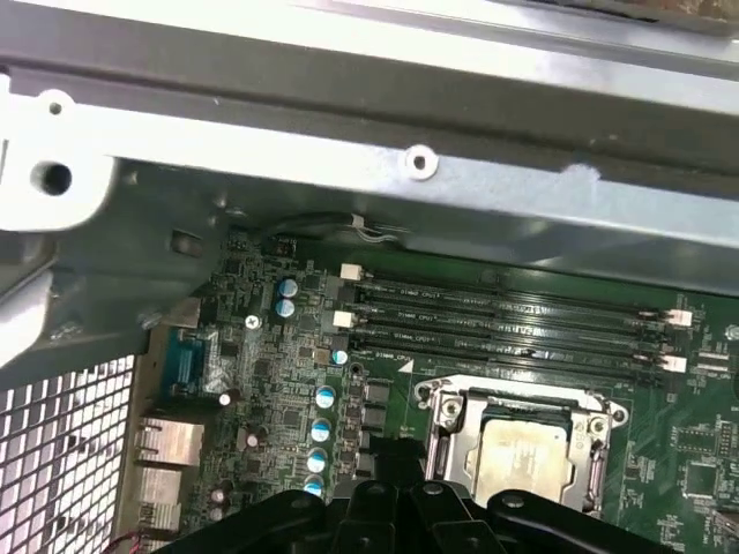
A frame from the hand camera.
From the camera's viewpoint, the farther of the port block @ <163, 443> and the cpu @ <516, 454> is the cpu.
The estimated depth of point <684, 510> from the camera is 21.9 cm.
The camera is separated from the small blue-topped capacitors @ <325, 431> by 20.4 cm.
Point <154, 291> lies at a distance from the port block @ <163, 443> of about 8.3 cm.
The depth of the vent grille @ <58, 451> is 13.1 cm.
Measured from the camera, point <221, 84> is 6.2 cm away.
